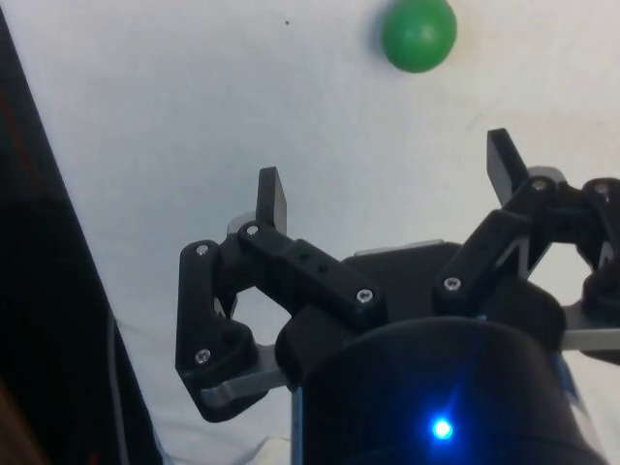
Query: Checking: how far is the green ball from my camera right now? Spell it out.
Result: three hundred twenty-eight millimetres
